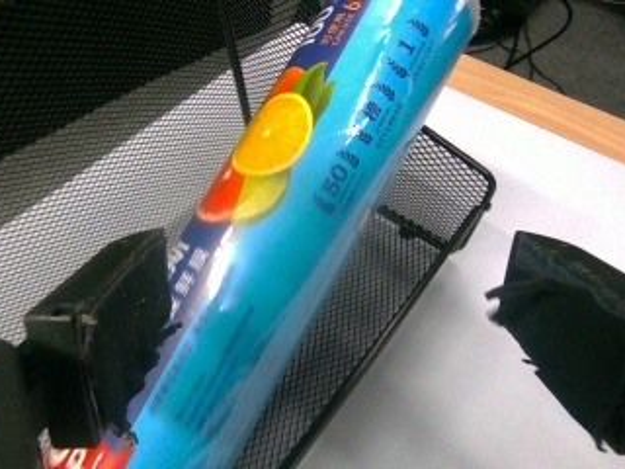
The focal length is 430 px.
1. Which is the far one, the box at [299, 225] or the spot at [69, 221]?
the spot at [69, 221]
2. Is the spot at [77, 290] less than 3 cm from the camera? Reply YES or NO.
NO
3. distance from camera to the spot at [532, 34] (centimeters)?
around 140.9 cm
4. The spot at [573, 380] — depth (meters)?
around 0.077 m
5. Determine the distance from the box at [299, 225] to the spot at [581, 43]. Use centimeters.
around 161.5 cm
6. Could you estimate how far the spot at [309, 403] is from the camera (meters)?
around 0.214 m
